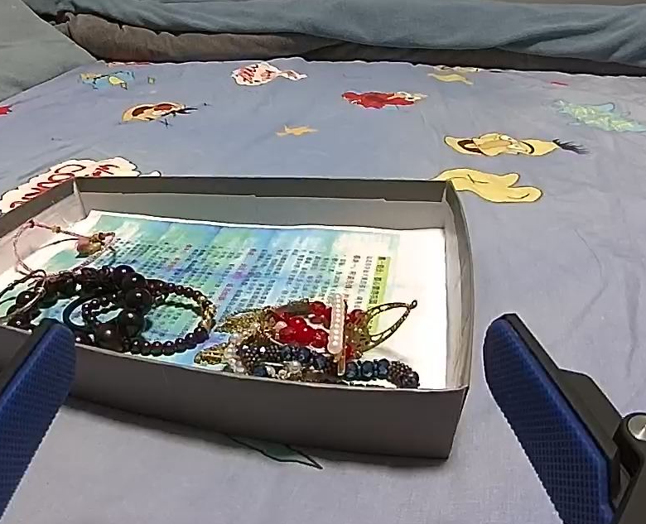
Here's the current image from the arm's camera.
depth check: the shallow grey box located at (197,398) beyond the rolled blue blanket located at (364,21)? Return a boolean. False
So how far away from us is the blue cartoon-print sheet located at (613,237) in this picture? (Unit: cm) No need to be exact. About 31 centimetres
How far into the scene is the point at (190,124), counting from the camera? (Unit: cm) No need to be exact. About 64 centimetres
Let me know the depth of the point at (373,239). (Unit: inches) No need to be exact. About 13 inches
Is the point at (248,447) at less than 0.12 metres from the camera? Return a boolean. False
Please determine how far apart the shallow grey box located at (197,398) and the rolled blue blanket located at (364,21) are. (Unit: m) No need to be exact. About 1.09 metres
